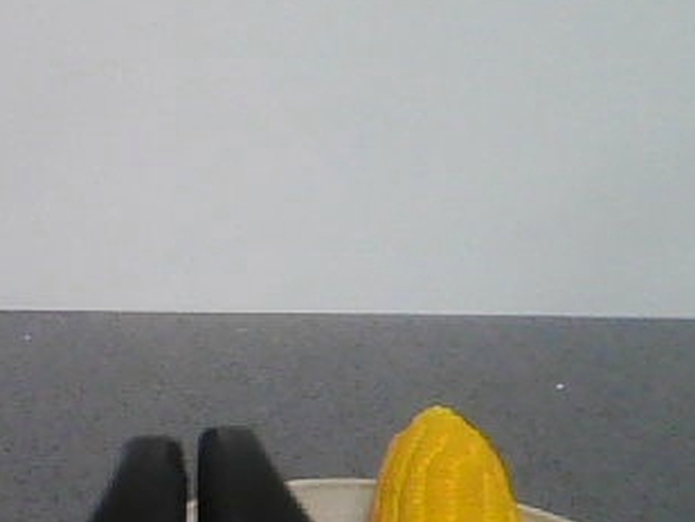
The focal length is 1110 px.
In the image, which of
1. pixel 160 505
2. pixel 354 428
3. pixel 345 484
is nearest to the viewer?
pixel 160 505

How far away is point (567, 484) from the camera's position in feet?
1.589

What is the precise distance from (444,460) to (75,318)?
0.330 metres

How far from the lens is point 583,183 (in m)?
0.688

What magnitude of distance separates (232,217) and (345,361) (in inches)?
4.77

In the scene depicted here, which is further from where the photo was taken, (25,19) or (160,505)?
(25,19)

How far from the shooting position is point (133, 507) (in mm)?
97

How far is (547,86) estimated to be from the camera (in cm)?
66.9

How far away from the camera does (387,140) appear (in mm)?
665

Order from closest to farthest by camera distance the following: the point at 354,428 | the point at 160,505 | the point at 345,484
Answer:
1. the point at 160,505
2. the point at 345,484
3. the point at 354,428

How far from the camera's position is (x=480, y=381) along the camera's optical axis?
1.936 feet

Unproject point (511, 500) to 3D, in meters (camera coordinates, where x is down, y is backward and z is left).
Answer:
(0.076, -0.365, -0.051)

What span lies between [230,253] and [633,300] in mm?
245

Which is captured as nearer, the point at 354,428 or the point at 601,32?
the point at 354,428

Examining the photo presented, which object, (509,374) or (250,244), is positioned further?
(250,244)

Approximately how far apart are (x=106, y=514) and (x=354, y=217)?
0.581 metres

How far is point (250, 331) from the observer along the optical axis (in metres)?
0.638

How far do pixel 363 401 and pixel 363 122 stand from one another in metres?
0.184

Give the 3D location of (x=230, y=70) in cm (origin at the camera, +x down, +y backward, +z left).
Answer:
(-11.0, -64.2, 6.8)

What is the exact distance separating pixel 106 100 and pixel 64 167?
0.048 meters

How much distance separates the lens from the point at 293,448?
0.496 meters

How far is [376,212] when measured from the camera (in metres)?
0.676

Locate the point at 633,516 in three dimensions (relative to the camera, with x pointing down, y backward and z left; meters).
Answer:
(0.100, -0.464, -0.110)
